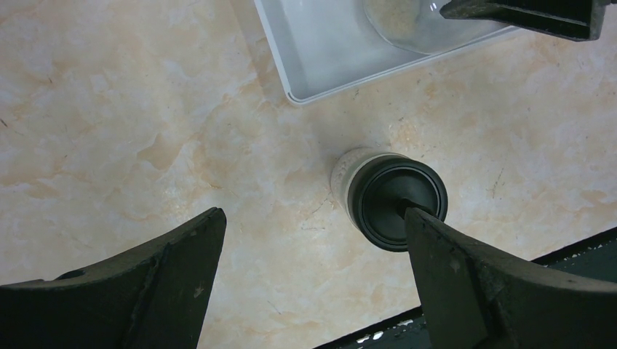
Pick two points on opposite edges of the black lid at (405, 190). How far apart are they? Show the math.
True size ~ 6.0 cm
Opposite edges: (359, 229), (432, 169)
Size in pixels = sqrt((432 - 359)**2 + (229 - 169)**2) = 94 px
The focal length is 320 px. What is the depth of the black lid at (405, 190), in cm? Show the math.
Depth = focal length * true size / size in pixels = 320 * 6.0 / 94 = 20.4 cm
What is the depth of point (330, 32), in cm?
28.5
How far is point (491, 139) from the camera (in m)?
0.31
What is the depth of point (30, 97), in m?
0.27
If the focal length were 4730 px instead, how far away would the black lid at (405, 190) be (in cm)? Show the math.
Depth = focal length * true size / size in pixels = 4730 * 6.0 / 94 = 301.9 cm
